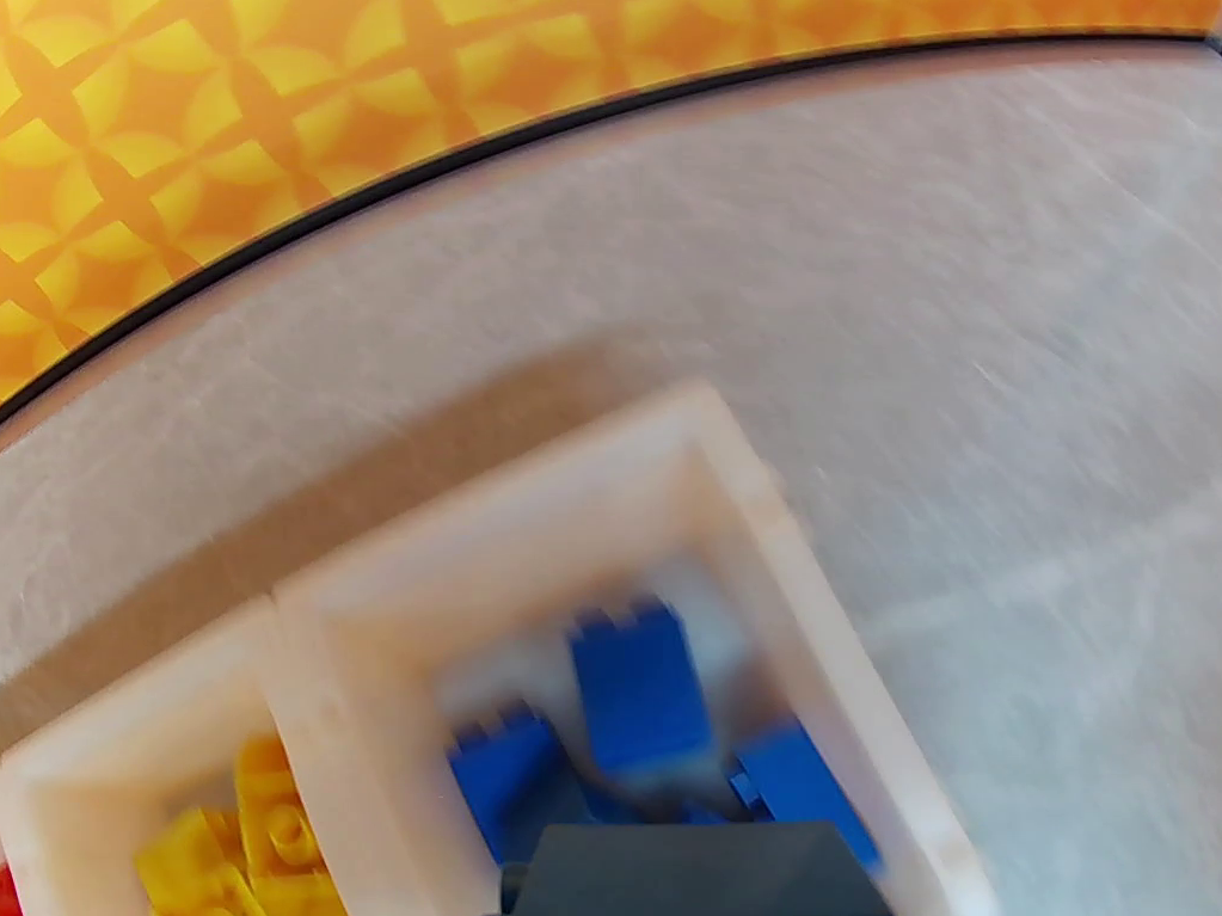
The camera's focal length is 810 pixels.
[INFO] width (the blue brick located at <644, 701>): 3.1 cm
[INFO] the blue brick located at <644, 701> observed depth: 21.2 cm
